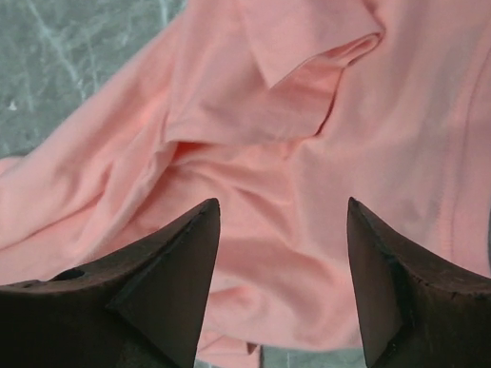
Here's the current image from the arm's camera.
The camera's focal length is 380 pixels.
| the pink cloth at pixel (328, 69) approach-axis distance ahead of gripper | 10 centimetres. |
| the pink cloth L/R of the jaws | Right. |
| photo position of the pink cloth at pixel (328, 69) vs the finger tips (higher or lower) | Higher. |
